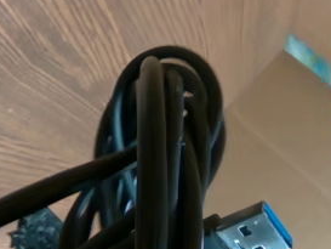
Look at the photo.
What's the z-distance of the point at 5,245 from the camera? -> The depth is 59.6 cm.
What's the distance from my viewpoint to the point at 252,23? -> About 72.6 cm from the camera.
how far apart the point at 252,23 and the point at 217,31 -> I get 12.1 cm.
